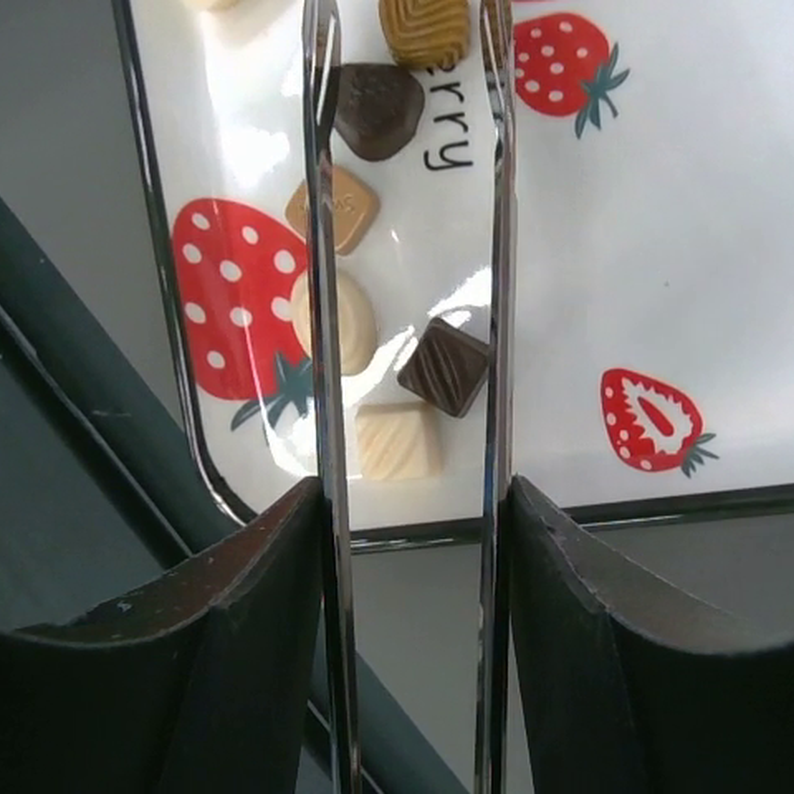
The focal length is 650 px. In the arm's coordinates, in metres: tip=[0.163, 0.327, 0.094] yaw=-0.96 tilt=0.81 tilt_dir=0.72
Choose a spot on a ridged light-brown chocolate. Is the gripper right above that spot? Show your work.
Ridged light-brown chocolate: pixel (425, 32)
Spot straight below the gripper: (442, 447)
Gap right in the picture ≈ -0.005 m
Gap up in the picture ≈ 0.131 m
Picture right, in the arm's axes = (cos(yaw), sin(yaw)) = (cos(-0.96), sin(-0.96)) = (0.574, -0.819)
Picture up, in the arm's axes = (-sin(yaw), cos(yaw)) = (0.819, 0.574)
Move = gap right * picture right + gap up * picture up = -0.005 * (0.574, -0.819) + 0.131 * (0.819, 0.574) = (0.104, 0.079) m
Target = tip + move = (0.163, 0.327) + (0.104, 0.079) = (0.267, 0.406) m
Distance to move = sqrt(0.104^2 + 0.079^2) = 0.131 m
Lined up (within 0.02 m)? 0.131 >= 0.02, so no
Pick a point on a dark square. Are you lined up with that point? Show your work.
Dark square: pixel (444, 371)
Spot straight below the gripper: (442, 447)
Gap right in the picture ≈ 0.000 m
Gap up in the picture ≈ 0.027 m
Picture right, in the arm's axes = (cos(yaw), sin(yaw)) = (cos(-0.96), sin(-0.96)) = (0.574, -0.819)
Picture up, in the arm's axes = (-sin(yaw), cos(yaw)) = (0.819, 0.574)
Move = gap right * picture right + gap up * picture up = 0.000 * (0.574, -0.819) + 0.027 * (0.819, 0.574) = (0.022, 0.015) m
Target = tip + move = (0.163, 0.327) + (0.022, 0.015) = (0.185, 0.342) m
Distance to move = sqrt(0.022^2 + 0.015^2) = 0.027 m
Lined up (within 0.02 m)? 0.027 >= 0.02, so no
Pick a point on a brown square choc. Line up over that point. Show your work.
Brown square choc: pixel (356, 205)
Spot straight below the gripper: (442, 447)
Gap right in the picture ≈ -0.029 m
Gap up in the picture ≈ 0.080 m
Picture right, in the arm's axes = (cos(yaw), sin(yaw)) = (cos(-0.96), sin(-0.96)) = (0.574, -0.819)
Picture up, in the arm's axes = (-sin(yaw), cos(yaw)) = (0.819, 0.574)
Move = gap right * picture right + gap up * picture up = -0.029 * (0.574, -0.819) + 0.080 * (0.819, 0.574) = (0.049, 0.070) m
Target = tip + move = (0.163, 0.327) + (0.049, 0.070) = (0.212, 0.397) m
Distance to move = sqrt(0.049^2 + 0.070^2) = 0.085 m
Lined up to begin with (within 0.02 m)? 0.085 >= 0.02, so no
